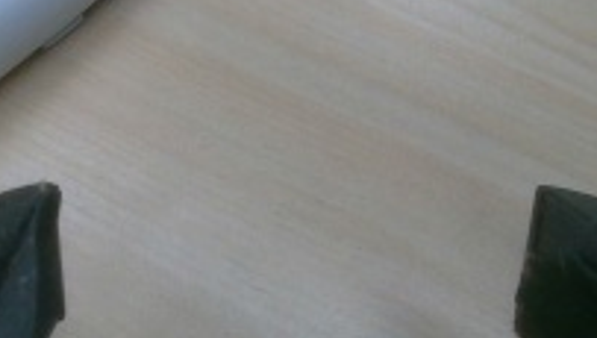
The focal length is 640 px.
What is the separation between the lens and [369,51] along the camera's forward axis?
0.535 feet

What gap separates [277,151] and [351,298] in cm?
3.7

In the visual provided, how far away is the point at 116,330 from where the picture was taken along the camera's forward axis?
12.3 centimetres

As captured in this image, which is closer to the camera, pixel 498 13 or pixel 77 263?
pixel 77 263

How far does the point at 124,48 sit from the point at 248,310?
0.07 m

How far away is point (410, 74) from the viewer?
16.2cm

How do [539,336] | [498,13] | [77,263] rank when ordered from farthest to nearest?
1. [498,13]
2. [77,263]
3. [539,336]

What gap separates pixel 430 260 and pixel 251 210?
40 millimetres

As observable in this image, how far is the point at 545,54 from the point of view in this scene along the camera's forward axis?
0.557 ft

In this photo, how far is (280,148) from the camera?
0.482 feet

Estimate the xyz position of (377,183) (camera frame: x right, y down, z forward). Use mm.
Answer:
(17, 3, 146)

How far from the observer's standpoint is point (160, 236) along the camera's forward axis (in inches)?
5.24

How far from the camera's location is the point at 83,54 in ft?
0.50

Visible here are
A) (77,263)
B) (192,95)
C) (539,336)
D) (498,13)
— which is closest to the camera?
(539,336)

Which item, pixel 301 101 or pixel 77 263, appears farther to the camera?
pixel 301 101

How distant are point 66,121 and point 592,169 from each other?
122 millimetres

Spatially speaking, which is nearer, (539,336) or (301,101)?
(539,336)

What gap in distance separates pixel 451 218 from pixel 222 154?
2.07 inches

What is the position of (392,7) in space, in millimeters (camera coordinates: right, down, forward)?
(24, -42, 171)

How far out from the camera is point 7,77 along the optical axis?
0.15 m

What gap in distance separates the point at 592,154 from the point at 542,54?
2.9cm

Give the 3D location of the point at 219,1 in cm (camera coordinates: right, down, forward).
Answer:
(-2.1, -4.3, 16.5)

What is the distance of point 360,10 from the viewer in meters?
0.17
